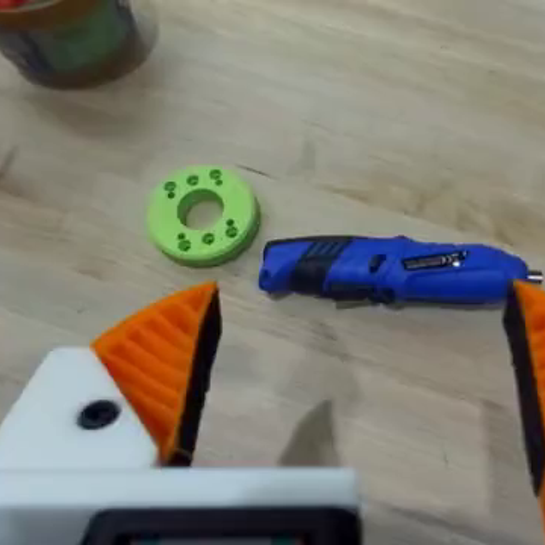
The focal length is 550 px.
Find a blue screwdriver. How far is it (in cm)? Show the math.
Position in the image: (388, 273)
Opposite edges: (261, 265), (539, 275)
Span in the image = sqrt((539 - 261)^2 + (275 - 265)^2) = 278 px
Physical span: about 21.6 cm
Depth = focal length * physical span / span in the image = 550 * 21.6 / 278 = 42.7 cm
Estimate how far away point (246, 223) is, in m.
0.449
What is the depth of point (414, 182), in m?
0.490
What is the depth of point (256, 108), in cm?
51.9
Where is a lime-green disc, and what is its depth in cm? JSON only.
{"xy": [203, 217], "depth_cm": 47.1}
